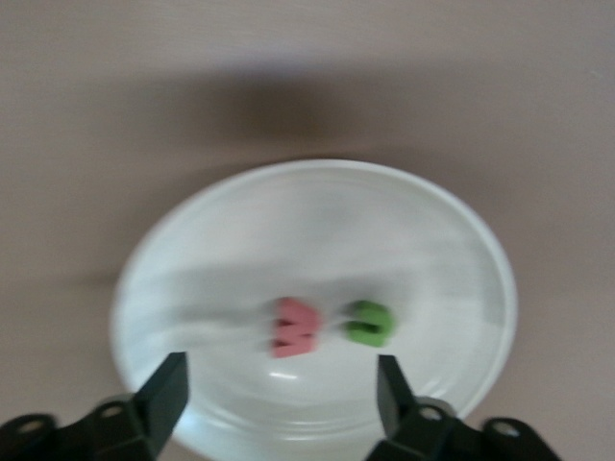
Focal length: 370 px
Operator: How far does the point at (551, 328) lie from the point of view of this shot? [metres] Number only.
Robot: 0.220
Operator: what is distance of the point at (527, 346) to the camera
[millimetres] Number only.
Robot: 225
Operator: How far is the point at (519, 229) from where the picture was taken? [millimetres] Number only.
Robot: 194
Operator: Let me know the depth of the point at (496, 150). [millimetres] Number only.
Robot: 177
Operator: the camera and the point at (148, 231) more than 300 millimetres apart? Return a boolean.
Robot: False
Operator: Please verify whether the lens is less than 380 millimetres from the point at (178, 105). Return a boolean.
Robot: True
